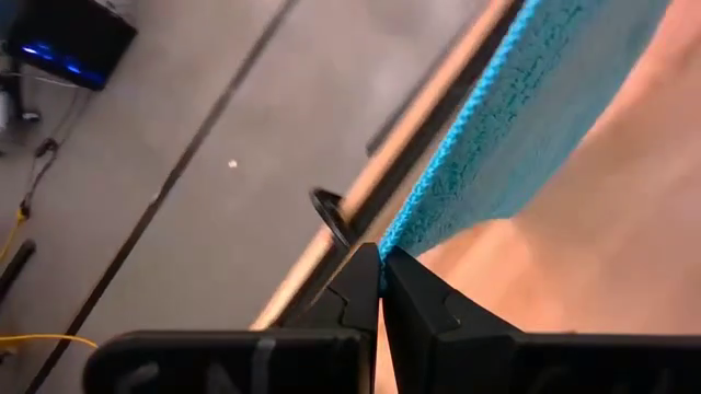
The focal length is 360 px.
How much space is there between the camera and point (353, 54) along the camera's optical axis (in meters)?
1.529

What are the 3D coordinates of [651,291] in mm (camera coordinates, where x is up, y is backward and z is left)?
(-72, -277, -235)

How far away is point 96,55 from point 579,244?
2.762m

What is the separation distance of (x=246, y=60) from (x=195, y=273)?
1086 millimetres

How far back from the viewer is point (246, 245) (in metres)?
1.592

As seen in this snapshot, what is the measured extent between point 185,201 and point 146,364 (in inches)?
77.10

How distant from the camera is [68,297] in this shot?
6.825ft

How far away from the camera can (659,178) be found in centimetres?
28.7

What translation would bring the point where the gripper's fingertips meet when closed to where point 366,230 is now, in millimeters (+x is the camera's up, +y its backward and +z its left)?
(-13, -271, -4)

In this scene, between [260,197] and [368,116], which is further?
[260,197]

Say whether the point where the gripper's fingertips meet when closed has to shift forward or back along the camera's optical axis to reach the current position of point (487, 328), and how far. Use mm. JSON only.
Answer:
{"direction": "back", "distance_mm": 52}

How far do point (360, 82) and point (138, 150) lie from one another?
1.401m

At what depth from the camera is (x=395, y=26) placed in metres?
1.466

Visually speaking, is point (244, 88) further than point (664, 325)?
Yes

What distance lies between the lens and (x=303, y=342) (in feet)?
0.114

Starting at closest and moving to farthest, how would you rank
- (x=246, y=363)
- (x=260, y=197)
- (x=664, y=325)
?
(x=246, y=363), (x=664, y=325), (x=260, y=197)

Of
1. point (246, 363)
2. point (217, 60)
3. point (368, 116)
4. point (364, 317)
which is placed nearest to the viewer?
point (246, 363)

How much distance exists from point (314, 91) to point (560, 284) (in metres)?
1.439

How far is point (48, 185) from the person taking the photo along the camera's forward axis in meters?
2.374

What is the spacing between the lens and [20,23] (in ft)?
6.154

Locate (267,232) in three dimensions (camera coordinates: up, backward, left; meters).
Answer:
(-0.141, -1.558, 0.375)

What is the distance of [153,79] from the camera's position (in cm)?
209.0

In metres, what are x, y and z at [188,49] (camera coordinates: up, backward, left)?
(0.860, -2.006, 0.936)

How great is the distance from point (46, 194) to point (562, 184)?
10.014 ft

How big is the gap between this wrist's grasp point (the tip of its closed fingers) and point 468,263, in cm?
25.3

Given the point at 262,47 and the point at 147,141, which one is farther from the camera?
the point at 147,141

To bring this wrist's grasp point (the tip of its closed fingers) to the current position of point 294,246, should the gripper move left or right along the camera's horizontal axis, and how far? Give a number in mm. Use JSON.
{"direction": "left", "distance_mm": 258}
